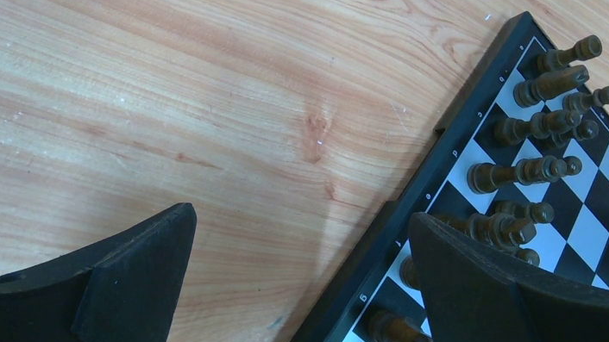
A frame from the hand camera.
How far forward is the chessboard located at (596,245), measured from the fingertips along where the gripper points?
A) 1.9 cm
B) 3.9 cm
C) 8.2 cm
B) 3.9 cm
State the lateral offset of the chessboard with respect to the gripper tips.
A) 19.2 cm right
B) 19.2 cm left
A) 19.2 cm right
